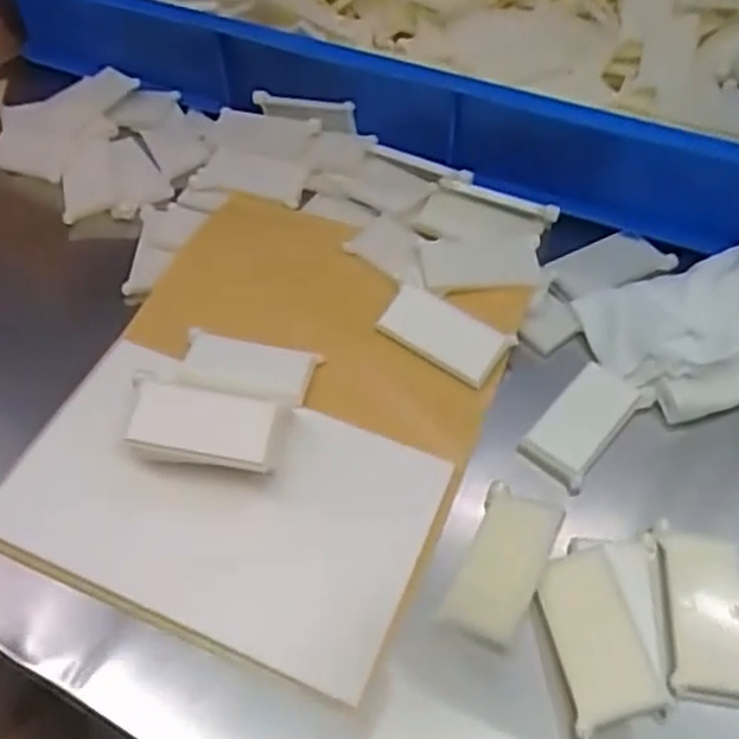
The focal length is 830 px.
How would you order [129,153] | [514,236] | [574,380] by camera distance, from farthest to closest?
[129,153], [514,236], [574,380]

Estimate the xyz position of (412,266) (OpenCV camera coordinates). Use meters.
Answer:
(0.026, -0.065, 0.509)

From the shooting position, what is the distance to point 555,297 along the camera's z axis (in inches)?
19.70

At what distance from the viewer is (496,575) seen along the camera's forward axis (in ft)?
1.30

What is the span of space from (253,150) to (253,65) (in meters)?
0.06

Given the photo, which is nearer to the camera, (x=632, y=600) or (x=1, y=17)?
(x=632, y=600)

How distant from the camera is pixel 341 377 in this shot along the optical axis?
0.48 metres

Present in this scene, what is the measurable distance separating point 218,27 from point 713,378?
1.285 feet

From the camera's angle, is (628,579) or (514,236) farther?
(514,236)

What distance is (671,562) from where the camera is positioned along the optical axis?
40.9 centimetres

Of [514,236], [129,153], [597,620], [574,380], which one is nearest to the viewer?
[597,620]

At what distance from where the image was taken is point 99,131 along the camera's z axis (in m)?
0.60

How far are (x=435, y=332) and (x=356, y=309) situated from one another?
5.0 centimetres

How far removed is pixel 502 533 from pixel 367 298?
0.526ft

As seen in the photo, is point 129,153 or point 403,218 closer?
point 403,218

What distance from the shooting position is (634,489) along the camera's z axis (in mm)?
571

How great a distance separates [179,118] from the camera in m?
0.61

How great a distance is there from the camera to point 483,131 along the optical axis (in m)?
0.52

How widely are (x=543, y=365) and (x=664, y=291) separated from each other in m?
0.09

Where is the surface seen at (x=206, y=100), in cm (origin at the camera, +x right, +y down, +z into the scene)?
(-12.4, -20.6, 61.2)

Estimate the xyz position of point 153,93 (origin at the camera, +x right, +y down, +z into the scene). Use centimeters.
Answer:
(-16.7, -21.3, 61.6)

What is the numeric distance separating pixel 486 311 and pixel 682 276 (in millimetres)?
122

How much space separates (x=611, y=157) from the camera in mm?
502
